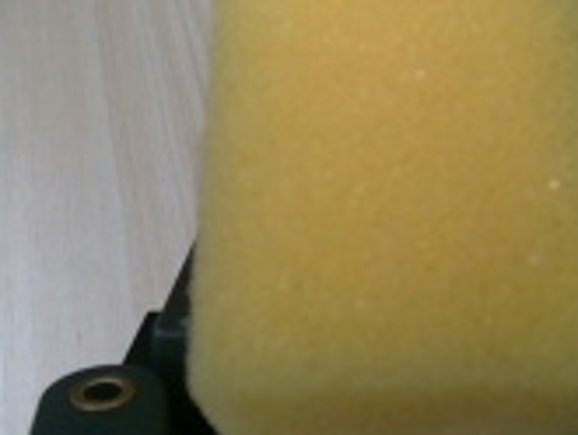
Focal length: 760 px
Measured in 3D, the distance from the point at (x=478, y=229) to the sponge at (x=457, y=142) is 0.006 metres.
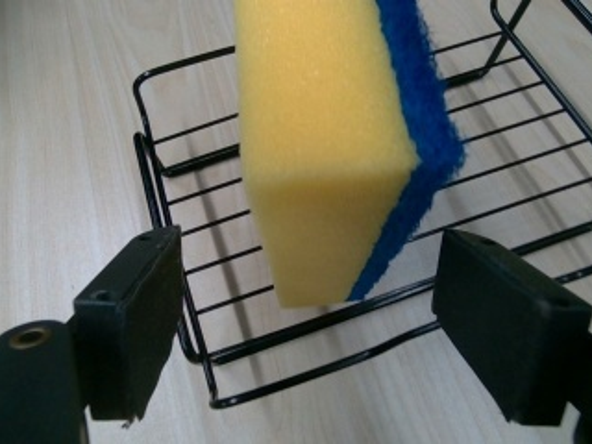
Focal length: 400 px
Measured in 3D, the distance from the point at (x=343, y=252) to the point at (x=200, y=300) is 0.121 metres.
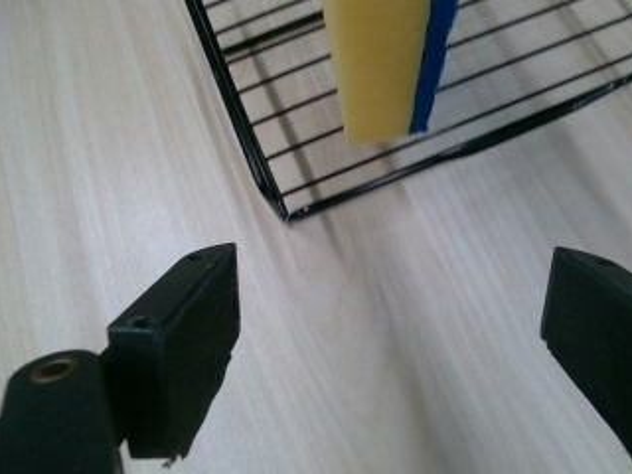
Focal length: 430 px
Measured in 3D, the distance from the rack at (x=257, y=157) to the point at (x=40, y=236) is 0.127 metres.
